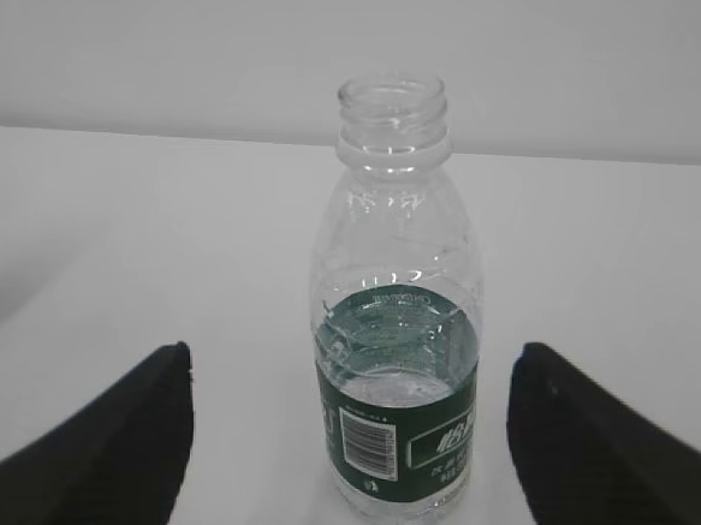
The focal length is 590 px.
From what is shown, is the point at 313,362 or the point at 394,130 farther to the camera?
the point at 313,362

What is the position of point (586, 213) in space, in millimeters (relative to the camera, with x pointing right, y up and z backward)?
(164, 35, -412)

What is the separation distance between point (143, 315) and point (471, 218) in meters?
0.226

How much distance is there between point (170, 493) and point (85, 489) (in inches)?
1.10

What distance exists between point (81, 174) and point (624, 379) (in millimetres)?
430

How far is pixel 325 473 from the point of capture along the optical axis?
258mm

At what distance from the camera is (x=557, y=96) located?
47.0 centimetres

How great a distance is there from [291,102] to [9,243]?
0.808ft

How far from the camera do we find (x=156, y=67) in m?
0.518

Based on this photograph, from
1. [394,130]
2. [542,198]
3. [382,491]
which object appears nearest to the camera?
[394,130]

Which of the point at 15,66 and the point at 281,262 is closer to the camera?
the point at 281,262

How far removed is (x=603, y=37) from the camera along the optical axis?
43.7 cm

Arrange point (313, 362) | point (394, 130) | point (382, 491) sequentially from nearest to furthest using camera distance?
point (394, 130) → point (382, 491) → point (313, 362)

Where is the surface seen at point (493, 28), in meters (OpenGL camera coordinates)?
(0.109, 0.179, -0.446)

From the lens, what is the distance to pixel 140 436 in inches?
3.53

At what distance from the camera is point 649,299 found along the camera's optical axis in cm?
33.5

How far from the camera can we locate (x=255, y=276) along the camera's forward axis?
0.372 meters

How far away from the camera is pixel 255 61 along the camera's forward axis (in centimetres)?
49.8

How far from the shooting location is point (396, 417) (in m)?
0.192

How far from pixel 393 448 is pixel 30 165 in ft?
1.471

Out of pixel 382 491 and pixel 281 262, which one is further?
pixel 281 262

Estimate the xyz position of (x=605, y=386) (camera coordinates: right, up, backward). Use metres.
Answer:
(0.123, -0.060, -0.289)

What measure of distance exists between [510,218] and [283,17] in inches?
9.50
